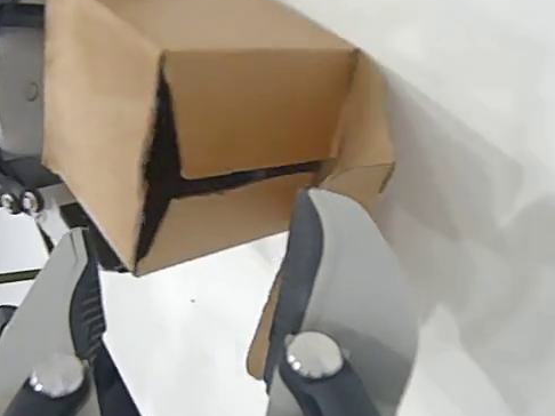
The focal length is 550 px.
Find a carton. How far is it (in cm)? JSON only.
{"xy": [199, 104], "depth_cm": 16.0}
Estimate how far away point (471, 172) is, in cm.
15.4
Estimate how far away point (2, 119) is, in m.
0.236
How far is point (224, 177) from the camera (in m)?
0.187
